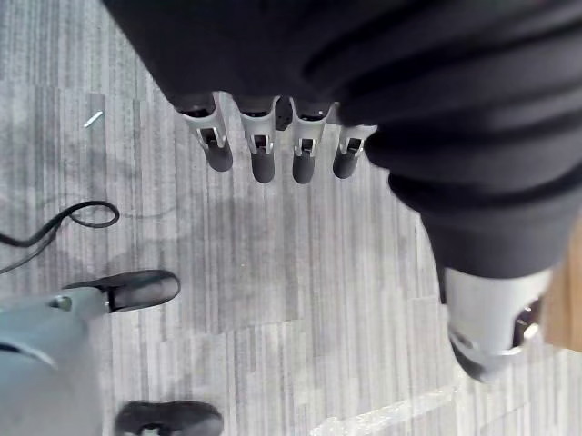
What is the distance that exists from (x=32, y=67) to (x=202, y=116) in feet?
2.064

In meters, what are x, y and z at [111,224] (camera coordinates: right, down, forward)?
(-0.359, -0.020, 0.535)

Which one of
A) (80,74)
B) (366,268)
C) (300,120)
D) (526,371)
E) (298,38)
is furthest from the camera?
(526,371)

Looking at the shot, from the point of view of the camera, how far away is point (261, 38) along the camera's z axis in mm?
61

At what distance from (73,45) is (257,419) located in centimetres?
83.1

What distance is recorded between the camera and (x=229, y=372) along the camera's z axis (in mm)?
604

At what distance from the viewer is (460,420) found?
85.6 centimetres

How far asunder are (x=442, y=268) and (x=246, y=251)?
0.555 meters

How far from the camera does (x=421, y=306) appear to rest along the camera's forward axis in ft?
2.559

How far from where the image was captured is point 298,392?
2.125 ft

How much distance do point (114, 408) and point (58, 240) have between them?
1.081 feet

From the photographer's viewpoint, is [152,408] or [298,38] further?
[152,408]

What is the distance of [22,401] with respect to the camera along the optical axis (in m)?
0.131

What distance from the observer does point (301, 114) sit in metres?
0.133

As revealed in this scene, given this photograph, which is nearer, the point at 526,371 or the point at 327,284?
the point at 327,284

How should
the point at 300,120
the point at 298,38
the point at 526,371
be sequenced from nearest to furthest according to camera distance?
the point at 298,38, the point at 300,120, the point at 526,371

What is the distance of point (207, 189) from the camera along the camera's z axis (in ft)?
1.931

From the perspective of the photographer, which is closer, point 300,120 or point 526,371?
point 300,120

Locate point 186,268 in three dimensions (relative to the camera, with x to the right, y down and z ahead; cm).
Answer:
(-23.2, 6.9, 57.6)

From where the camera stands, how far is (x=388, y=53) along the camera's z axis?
5.0cm

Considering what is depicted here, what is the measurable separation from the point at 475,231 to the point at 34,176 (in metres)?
0.685

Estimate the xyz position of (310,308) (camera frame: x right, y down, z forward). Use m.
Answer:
(0.026, 0.173, 0.660)

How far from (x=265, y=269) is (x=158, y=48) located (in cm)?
57.2
